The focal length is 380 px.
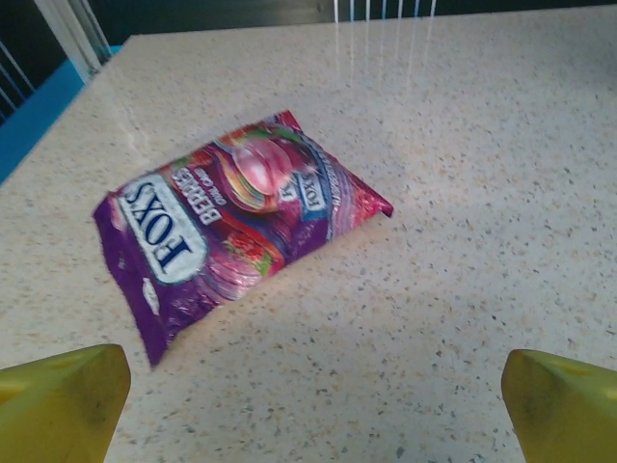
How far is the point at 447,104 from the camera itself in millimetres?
318

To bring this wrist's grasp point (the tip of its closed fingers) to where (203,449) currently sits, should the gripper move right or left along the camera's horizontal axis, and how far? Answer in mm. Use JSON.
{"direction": "left", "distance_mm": 48}

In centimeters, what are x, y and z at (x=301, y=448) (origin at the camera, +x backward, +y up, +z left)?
(-16.4, -9.5, 0.3)

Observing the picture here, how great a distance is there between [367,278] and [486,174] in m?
0.121

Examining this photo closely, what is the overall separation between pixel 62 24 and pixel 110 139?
9.00 inches

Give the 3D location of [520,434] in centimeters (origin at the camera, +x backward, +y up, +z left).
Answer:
(-8.8, -4.8, -5.0)

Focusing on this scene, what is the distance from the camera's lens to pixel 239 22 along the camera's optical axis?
46.1 cm

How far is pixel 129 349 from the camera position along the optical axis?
20.1 centimetres

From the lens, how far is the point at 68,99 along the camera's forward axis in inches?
16.74

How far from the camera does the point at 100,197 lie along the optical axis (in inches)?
11.17

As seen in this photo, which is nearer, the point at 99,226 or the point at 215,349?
the point at 215,349

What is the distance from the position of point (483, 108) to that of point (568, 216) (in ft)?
0.402

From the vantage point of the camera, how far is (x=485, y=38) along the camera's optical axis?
38.7 centimetres

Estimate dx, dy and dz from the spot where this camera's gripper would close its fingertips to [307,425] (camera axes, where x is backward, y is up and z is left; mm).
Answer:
(-76, -54, 2)

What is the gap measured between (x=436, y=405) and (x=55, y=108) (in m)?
0.460

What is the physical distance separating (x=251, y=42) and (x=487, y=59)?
0.256 m

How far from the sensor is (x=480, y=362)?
0.590 feet

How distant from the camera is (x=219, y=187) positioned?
22.5cm

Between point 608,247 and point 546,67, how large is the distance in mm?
209

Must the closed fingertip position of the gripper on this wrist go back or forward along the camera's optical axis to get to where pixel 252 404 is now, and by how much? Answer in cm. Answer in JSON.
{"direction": "forward", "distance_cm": 8.4}

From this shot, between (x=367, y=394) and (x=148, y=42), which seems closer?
(x=367, y=394)

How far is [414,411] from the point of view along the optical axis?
16.9 cm

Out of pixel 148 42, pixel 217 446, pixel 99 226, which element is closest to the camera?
pixel 217 446

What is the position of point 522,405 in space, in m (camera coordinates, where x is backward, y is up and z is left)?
(-0.086, -0.041, -0.050)

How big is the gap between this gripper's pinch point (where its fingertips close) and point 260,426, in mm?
98

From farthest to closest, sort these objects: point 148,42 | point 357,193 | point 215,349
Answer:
1. point 148,42
2. point 357,193
3. point 215,349
